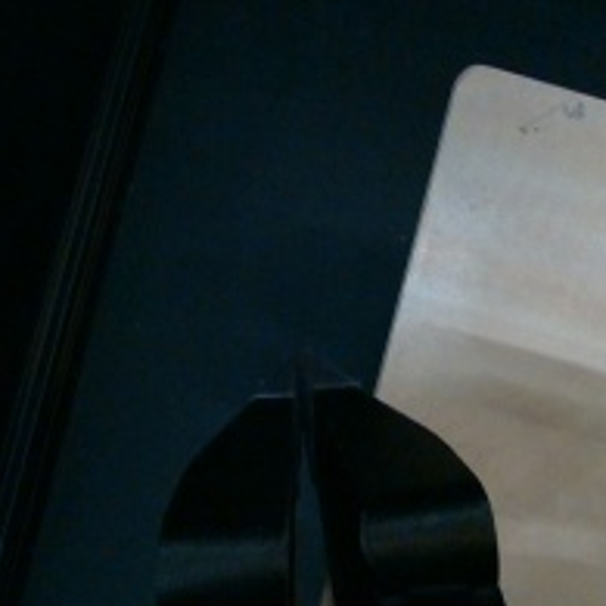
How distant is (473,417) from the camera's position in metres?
0.149

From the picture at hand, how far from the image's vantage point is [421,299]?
0.518 ft

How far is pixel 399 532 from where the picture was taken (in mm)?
72

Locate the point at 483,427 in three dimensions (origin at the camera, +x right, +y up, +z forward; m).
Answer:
(0.054, -0.028, 0.148)

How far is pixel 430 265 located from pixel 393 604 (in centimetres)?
10.2

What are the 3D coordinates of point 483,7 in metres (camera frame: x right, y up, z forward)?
(0.113, 0.139, 0.305)

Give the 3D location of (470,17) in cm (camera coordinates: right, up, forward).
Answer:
(10.5, 13.4, 30.5)

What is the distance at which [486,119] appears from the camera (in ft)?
0.547

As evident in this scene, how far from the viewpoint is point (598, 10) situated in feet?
0.970

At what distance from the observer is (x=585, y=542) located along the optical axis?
141mm

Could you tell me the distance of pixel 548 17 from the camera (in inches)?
11.76

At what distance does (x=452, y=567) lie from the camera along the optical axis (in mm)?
72

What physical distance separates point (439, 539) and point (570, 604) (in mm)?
93

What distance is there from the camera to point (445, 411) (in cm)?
15.0
